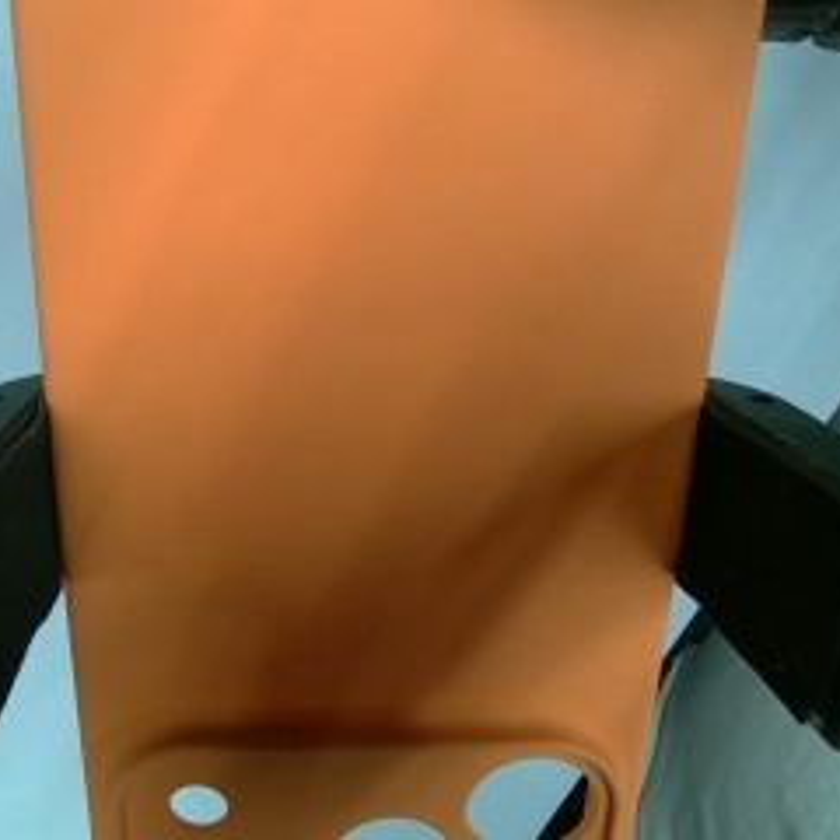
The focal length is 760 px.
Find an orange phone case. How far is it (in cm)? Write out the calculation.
Pixel: (383, 201)
Endpoints: (54, 418), (694, 418)
Size in the image = 694 − 54 = 640 px
Real size ≈ 6.9 cm
Depth = focal length × real size / size in the image = 760 × 6.9 / 640 = 8.2 cm
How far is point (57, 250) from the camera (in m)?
0.076
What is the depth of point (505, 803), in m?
0.256
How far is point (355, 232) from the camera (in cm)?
7.6
